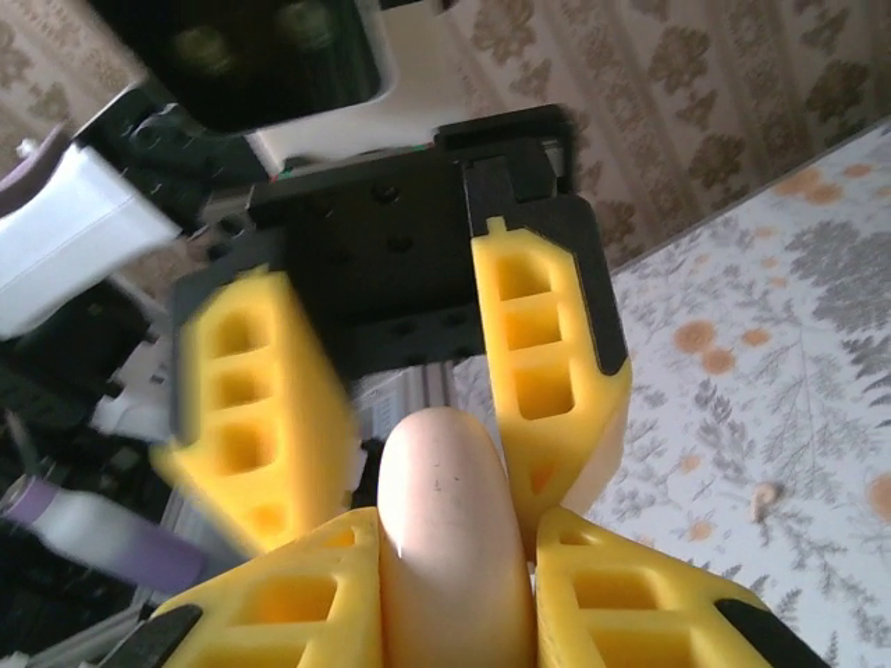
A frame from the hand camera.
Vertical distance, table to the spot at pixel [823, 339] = 0.0 cm
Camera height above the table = 42.9 cm
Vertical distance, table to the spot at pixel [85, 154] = 43.6 cm
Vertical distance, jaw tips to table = 35.5 cm
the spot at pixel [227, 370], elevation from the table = 38.9 cm
